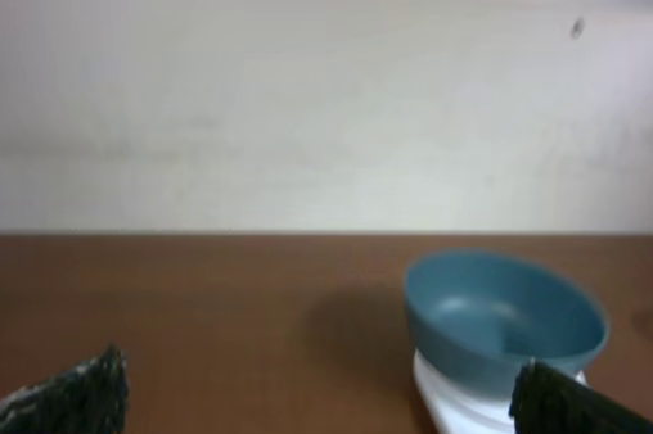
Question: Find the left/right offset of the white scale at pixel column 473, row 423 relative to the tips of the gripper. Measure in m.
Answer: 0.118 meters right

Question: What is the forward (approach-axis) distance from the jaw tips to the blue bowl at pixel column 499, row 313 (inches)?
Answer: 11.0 inches

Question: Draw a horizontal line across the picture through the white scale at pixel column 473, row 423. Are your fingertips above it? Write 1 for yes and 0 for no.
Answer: 1

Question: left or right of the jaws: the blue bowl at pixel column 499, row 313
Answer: Right

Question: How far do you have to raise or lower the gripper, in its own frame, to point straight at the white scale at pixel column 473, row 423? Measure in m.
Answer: 0.213 meters down

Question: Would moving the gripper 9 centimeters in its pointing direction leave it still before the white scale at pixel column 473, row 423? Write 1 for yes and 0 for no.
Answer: 1

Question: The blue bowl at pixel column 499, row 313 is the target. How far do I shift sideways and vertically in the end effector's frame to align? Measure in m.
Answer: 0.178 meters right and 0.194 meters down

